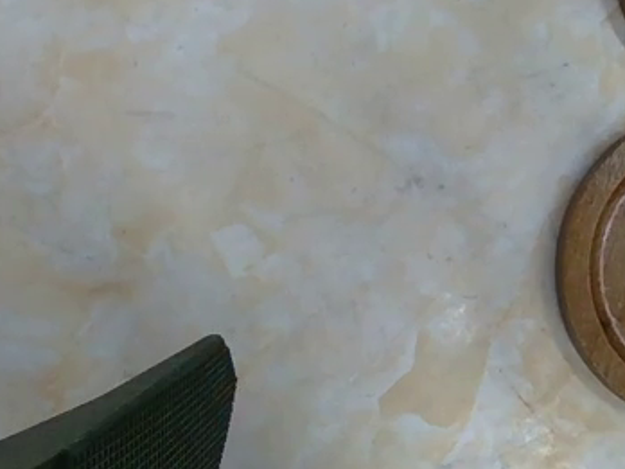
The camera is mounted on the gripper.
depth of the surface at (x=193, y=160)
(in mm)
266
Find the depth of the surface at (x=500, y=308). (in mm)
255
How far away does the surface at (x=263, y=318) sit from the point where this was shot (mm)?
262
Depth reading at the surface at (x=74, y=374) (mm)?
267
How far away from the viewer does the surface at (x=250, y=236) sit (mm)?
263
